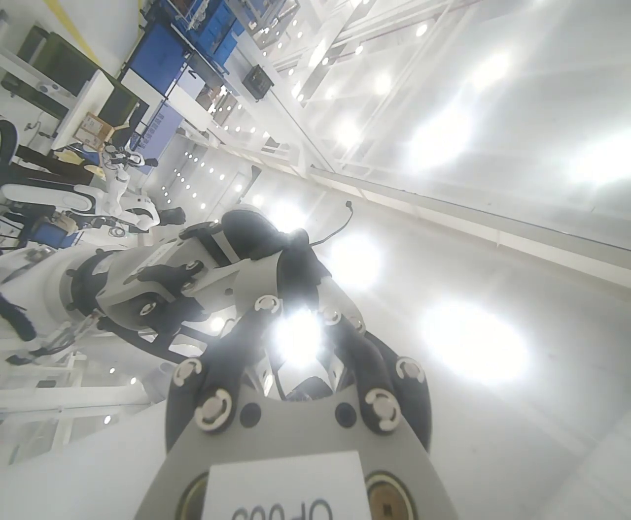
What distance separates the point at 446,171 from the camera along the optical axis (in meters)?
3.776

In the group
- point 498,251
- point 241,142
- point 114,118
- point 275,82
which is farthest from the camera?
point 241,142

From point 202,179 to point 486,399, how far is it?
7.945 m

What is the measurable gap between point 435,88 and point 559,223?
3.143 metres

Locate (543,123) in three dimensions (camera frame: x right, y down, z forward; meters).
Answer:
(3.270, -1.842, 2.997)

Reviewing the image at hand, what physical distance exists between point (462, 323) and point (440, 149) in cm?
295.1

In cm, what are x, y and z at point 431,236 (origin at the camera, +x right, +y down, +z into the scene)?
(226.0, -39.5, 389.4)

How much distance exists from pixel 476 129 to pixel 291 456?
4.966 meters

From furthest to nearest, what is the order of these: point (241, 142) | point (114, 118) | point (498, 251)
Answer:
point (241, 142) → point (498, 251) → point (114, 118)

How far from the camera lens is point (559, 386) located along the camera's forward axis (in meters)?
2.533

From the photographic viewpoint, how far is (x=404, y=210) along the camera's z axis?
4249mm

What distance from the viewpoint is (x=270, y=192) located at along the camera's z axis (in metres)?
6.321

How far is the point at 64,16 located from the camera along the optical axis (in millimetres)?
2090

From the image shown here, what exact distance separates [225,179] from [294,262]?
7199 mm

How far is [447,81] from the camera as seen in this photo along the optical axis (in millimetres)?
3985

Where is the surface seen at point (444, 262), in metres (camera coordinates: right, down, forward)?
(2.353, 0.072, 3.674)

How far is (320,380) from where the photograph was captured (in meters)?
0.640

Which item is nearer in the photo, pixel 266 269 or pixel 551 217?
pixel 266 269

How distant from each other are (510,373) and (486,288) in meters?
1.114

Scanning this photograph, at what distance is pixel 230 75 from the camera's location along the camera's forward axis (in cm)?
448.5

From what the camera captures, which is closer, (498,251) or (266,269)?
(266,269)

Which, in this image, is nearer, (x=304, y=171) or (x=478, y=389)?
(x=478, y=389)

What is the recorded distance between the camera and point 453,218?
3.512 meters
